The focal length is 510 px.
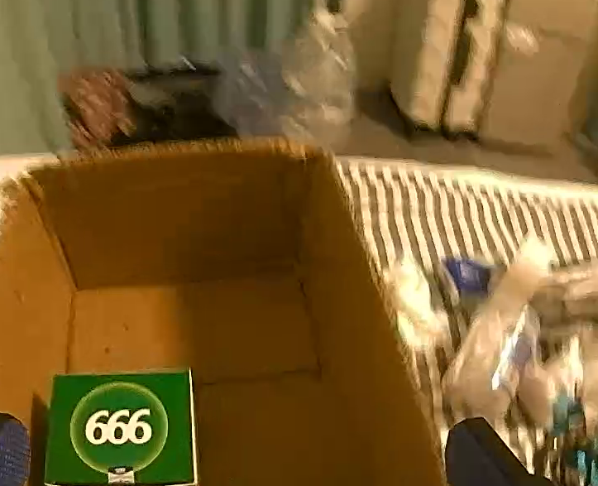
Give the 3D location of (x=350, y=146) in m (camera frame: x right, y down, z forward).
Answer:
(0.180, -0.330, 1.736)

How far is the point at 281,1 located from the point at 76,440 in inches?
76.64

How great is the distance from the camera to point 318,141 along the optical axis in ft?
5.469

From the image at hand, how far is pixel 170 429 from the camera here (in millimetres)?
264

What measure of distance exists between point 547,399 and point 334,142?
140.2 centimetres

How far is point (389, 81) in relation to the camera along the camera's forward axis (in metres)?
2.032

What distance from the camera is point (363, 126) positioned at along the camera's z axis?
1.838 metres

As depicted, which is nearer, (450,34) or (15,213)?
(15,213)

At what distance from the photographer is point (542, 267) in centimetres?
40.6

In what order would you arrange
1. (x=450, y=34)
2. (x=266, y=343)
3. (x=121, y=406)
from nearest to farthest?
1. (x=121, y=406)
2. (x=266, y=343)
3. (x=450, y=34)

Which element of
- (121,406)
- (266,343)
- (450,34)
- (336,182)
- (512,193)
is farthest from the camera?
(450,34)

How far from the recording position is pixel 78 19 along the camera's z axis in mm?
1505

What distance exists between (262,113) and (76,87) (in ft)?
2.018

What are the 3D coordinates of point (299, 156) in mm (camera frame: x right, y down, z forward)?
(1, -63, 368)

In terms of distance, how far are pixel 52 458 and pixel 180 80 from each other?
1.864 metres

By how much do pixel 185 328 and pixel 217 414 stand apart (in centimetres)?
8.1

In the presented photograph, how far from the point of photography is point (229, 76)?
5.317 feet

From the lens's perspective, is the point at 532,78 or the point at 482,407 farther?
the point at 532,78

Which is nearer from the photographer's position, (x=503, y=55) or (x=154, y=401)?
(x=154, y=401)

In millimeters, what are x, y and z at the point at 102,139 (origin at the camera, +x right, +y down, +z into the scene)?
(-593, -323, 1456)

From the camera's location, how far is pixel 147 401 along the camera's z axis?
27.4cm

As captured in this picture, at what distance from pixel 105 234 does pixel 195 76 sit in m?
1.722

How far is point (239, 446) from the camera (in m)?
0.331
